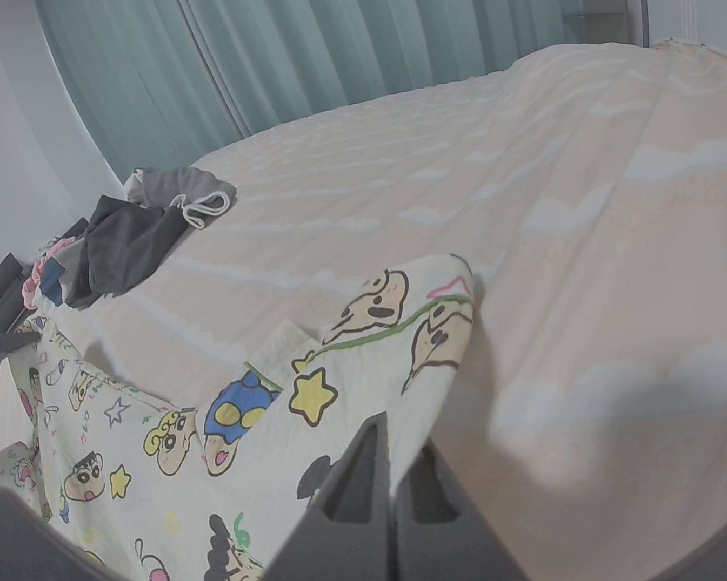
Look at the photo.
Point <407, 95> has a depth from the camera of 28 inches.
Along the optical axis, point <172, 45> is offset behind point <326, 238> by 29 inches.
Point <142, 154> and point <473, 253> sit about 95 inches from each other.
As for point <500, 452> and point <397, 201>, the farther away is point <397, 201>.
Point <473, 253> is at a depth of 6 inches.
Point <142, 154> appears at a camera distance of 63 inches.
